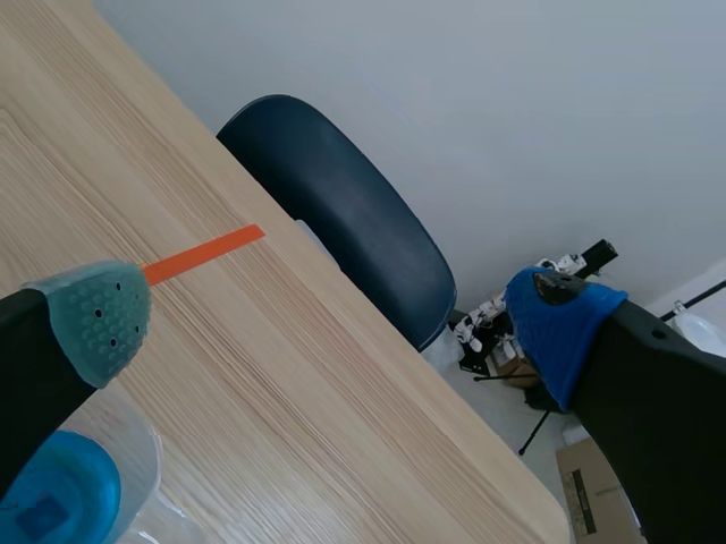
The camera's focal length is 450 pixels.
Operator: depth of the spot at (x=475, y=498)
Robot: Roughly 19.0 inches from the viewpoint.
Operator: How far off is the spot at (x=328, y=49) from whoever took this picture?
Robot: The spot at (x=328, y=49) sits about 41.8 inches away.
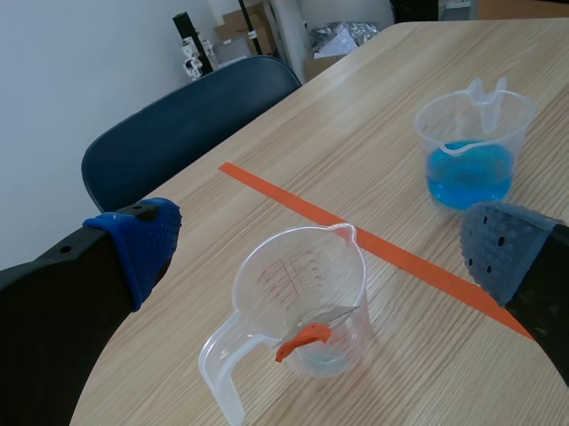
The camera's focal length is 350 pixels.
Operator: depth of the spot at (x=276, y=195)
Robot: Roughly 17.6 inches from the viewpoint.
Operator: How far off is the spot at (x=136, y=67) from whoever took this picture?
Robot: The spot at (x=136, y=67) sits about 56.5 inches away.
